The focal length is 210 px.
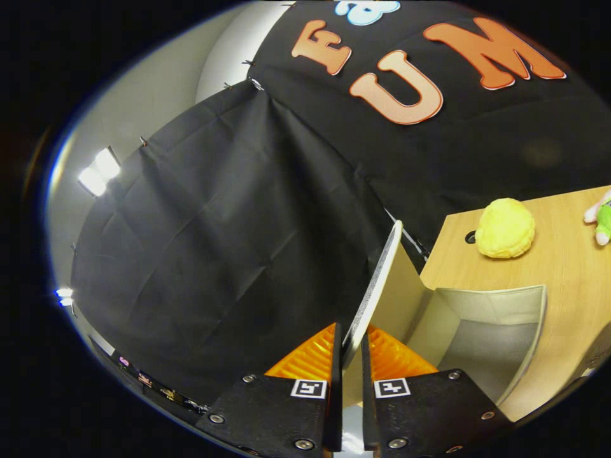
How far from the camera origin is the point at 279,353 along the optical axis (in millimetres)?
785

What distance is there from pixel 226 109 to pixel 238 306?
1112 mm

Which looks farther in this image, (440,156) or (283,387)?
(440,156)

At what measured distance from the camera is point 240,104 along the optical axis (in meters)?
0.92

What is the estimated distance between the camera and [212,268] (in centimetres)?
80.7

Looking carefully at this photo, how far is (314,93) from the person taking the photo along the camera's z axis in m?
0.74

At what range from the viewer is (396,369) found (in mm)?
70

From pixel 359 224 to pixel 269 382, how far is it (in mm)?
880

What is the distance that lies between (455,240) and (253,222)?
757 mm

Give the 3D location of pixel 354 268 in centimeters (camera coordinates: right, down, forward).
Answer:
(21.3, 20.4, 89.5)

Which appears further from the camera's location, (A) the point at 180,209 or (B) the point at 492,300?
(A) the point at 180,209

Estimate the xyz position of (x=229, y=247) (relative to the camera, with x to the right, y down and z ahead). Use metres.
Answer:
(-0.322, 0.082, 0.835)

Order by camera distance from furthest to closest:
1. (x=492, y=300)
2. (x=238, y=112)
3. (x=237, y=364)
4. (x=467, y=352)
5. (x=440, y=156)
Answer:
1. (x=238, y=112)
2. (x=237, y=364)
3. (x=440, y=156)
4. (x=467, y=352)
5. (x=492, y=300)

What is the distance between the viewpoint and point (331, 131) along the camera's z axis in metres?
0.87

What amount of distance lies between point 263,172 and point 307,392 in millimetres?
908

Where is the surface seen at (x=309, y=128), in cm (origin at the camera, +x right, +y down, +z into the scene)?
(-0.6, -55.6, 90.4)

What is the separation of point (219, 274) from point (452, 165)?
3.383ft

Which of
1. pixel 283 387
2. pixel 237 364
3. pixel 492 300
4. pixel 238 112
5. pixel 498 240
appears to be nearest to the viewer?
pixel 283 387

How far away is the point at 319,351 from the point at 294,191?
819 millimetres

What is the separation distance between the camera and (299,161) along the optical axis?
907 millimetres

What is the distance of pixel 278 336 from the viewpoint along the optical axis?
0.80 metres

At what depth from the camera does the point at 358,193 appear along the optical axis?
89.9 cm

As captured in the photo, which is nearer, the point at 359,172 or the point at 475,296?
the point at 475,296
